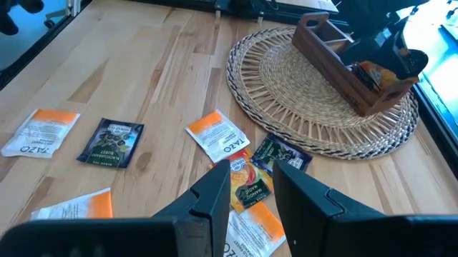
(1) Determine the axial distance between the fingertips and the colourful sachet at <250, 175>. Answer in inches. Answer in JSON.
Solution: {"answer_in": 7.0}
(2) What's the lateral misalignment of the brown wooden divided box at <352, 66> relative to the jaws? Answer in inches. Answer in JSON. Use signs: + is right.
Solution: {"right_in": 7.8}
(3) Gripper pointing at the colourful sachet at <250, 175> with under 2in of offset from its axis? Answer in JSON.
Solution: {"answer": false}
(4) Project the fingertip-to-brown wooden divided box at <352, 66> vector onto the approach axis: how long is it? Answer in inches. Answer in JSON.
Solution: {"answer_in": 12.7}
